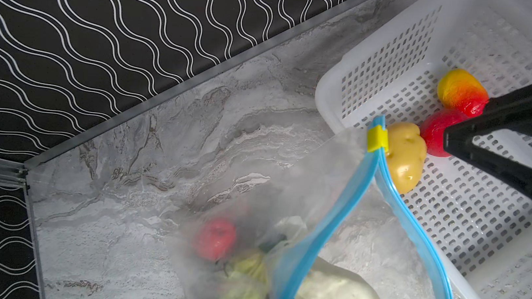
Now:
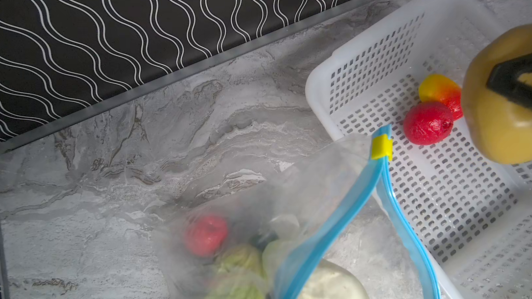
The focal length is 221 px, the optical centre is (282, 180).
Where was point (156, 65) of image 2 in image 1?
[168, 76]
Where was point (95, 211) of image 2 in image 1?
[116, 217]
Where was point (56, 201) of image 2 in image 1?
[82, 208]
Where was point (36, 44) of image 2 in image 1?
[59, 65]
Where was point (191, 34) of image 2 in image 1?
[199, 43]
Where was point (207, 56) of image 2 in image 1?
[215, 63]
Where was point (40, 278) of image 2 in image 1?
[70, 280]
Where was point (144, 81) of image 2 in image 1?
[157, 92]
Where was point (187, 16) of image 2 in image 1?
[194, 27]
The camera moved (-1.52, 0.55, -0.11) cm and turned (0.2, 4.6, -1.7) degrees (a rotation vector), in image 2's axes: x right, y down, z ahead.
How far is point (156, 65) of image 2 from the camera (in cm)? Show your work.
In image 1: (168, 76)
Lens distortion: small, but non-square pixels can throw off triangulation
Estimated depth ~ 40.9 cm
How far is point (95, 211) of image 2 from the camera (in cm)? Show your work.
In image 1: (116, 217)
Lens distortion: small
Without the rotation = (116, 217) rotated by (-0.2, -4.6, 1.7) degrees = (85, 215)
Shift in x = 85 - 95 = -10 px
Pixels from centre = 85 - 282 = -197 px
Depth = (focal length * move right - pixels from centre * move ahead) / shift = (221 * (-1.52) - (-197) * (-0.11)) / (-10) = (-335.92 - 21.67) / (-10) = -357.59 / (-10) = 35.8 cm
